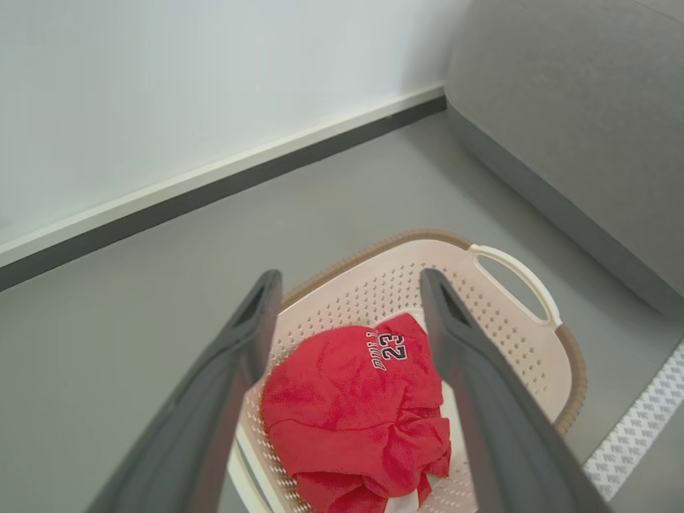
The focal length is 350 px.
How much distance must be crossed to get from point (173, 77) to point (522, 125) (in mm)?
461

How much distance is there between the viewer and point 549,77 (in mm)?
427

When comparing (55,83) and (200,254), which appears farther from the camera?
(200,254)

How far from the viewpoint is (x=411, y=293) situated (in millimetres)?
424

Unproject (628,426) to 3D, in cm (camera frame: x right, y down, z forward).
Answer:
(35.1, 20.8, 39.7)

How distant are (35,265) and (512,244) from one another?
712mm

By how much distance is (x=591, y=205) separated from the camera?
44.2 cm

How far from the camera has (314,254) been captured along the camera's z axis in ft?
1.775

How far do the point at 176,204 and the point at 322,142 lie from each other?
27.9cm

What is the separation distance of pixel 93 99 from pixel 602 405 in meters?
0.714

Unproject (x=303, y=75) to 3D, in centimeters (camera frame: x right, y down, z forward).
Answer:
(-5.7, -27.5, 53.6)

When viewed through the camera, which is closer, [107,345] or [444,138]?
[107,345]

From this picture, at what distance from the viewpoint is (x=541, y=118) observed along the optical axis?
0.454m

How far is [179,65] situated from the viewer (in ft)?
1.407

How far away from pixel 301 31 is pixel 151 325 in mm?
449

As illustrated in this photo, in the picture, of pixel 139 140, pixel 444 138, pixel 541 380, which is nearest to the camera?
pixel 541 380

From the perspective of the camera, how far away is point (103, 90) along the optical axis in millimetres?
397

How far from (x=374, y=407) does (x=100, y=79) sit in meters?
0.468

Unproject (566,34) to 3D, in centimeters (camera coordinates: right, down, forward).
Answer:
(26.2, -26.1, 40.1)

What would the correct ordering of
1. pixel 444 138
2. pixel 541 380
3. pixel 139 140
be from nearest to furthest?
pixel 541 380 < pixel 139 140 < pixel 444 138

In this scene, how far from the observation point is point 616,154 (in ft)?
1.289

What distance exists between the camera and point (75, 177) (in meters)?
0.441
